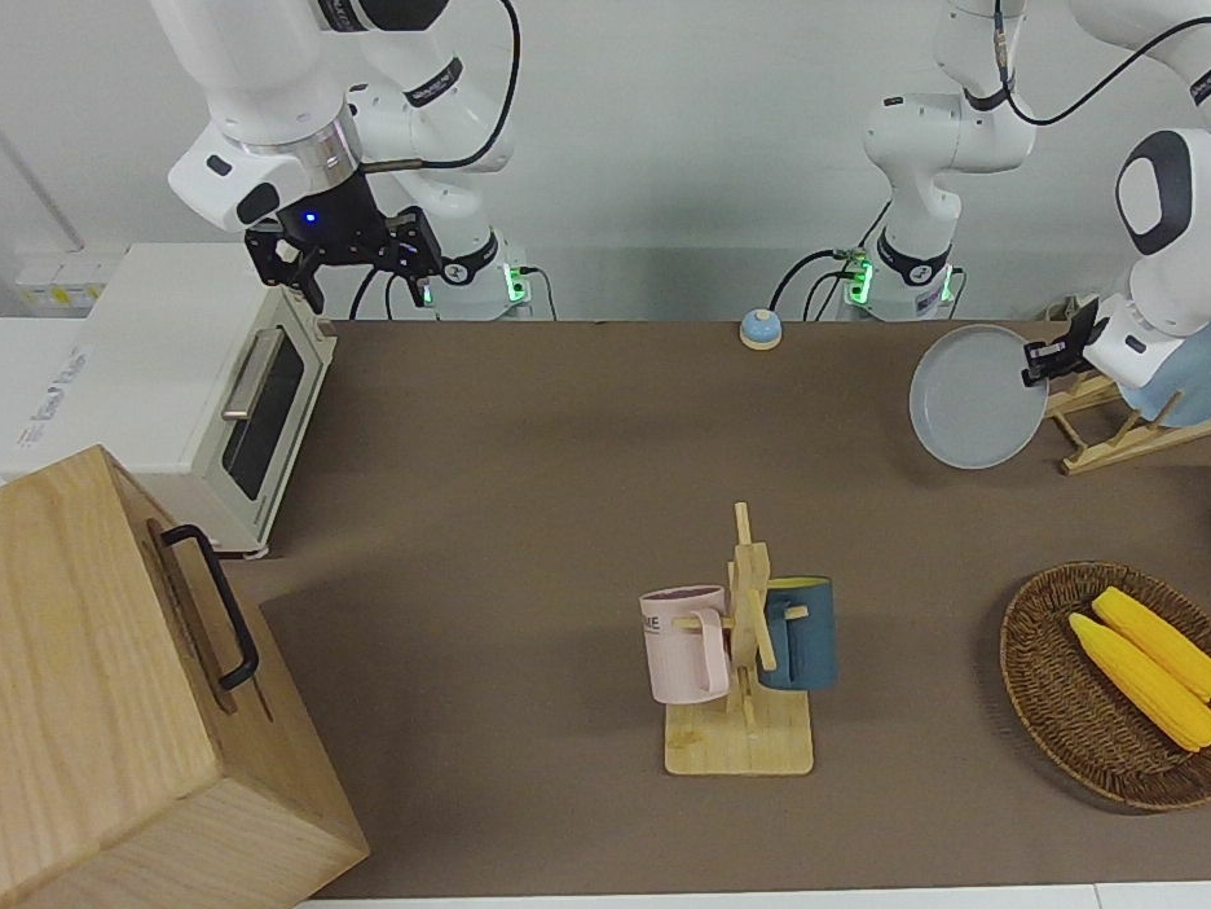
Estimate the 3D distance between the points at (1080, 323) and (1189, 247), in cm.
15.5
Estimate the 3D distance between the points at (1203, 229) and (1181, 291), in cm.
5.5
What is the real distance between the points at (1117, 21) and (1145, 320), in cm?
29.6
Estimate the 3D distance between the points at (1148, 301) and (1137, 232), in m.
0.065
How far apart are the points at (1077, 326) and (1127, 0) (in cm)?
30.8
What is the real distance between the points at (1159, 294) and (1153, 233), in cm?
5.7
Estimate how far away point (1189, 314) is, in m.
0.724
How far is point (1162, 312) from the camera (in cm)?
74.0
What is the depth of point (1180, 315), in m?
0.732
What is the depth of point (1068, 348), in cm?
86.2
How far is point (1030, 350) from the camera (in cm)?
88.5
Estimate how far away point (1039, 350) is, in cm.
88.3
